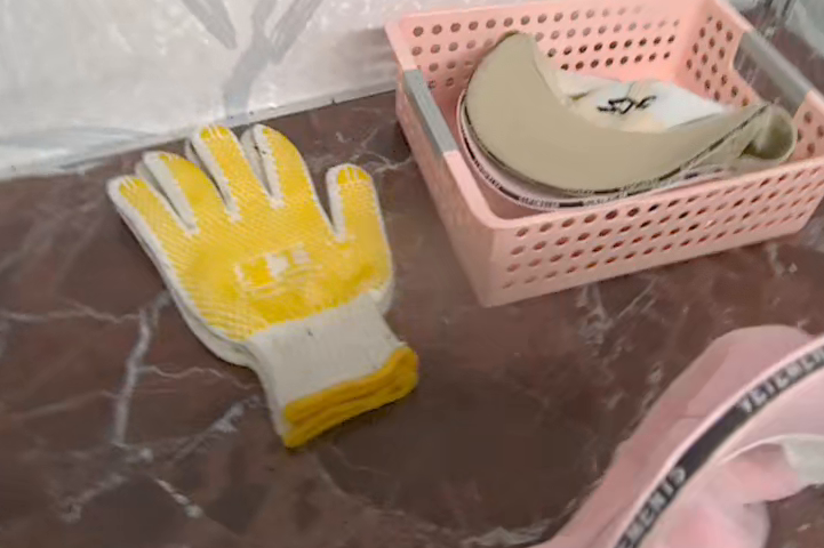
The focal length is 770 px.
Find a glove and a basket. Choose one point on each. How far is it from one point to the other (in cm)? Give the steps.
Glove: pixel (272, 267), depth ≈ 47.3 cm
Basket: pixel (669, 34), depth ≈ 68.2 cm
Offset across the image ≈ 33.4 cm
Depth offset = 68.2 - 47.3 = 20.9 cm
Straight-line distance = sqrt(offset across the image^2 + depth offset^2) = sqrt(33.4^2 + 20.9^2) = 39.4 cm
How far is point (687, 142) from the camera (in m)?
0.450
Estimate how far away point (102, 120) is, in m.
0.555
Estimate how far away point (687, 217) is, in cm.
50.4
